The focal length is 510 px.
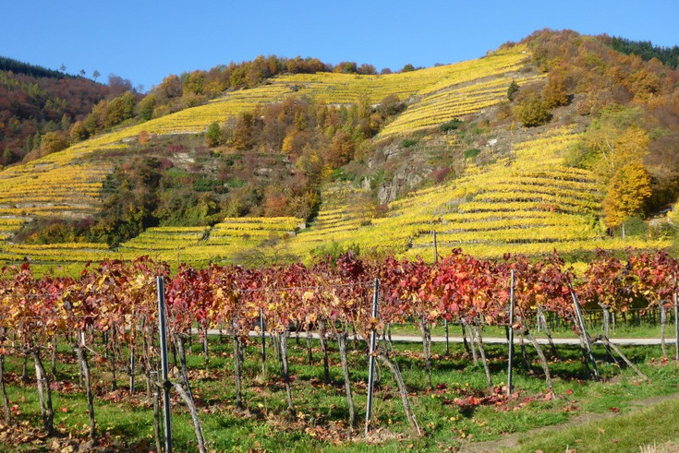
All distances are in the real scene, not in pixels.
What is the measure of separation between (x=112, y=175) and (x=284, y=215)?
27.8 metres

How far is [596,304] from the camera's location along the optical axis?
2422 centimetres

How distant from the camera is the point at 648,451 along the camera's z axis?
6.21m

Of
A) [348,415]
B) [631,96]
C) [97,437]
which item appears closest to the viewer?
[97,437]

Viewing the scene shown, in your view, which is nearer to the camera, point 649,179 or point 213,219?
point 649,179

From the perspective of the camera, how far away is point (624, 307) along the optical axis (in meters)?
17.1

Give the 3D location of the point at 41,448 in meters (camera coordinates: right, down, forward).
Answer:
(-4.77, 3.56, 8.11)

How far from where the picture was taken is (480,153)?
193 ft

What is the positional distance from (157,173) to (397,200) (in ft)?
127

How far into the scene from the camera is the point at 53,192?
68.9 m

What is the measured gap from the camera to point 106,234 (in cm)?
6050

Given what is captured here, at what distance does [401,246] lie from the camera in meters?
40.4

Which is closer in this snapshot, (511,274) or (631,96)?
(511,274)

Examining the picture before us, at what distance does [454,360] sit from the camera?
16.8 m

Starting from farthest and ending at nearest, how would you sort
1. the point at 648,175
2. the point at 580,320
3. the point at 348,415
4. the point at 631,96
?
1. the point at 631,96
2. the point at 648,175
3. the point at 580,320
4. the point at 348,415

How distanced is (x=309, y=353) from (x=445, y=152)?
1962 inches

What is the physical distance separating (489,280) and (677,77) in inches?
3086

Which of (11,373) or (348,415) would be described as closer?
(348,415)

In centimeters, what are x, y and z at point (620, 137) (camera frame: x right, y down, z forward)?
(2527, -798, 4566)

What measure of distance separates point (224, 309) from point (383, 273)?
6333 mm

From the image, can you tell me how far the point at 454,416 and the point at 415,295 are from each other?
3.06m

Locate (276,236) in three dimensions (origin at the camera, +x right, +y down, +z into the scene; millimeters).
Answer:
(-7191, 1163, 58094)

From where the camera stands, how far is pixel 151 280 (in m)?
8.23
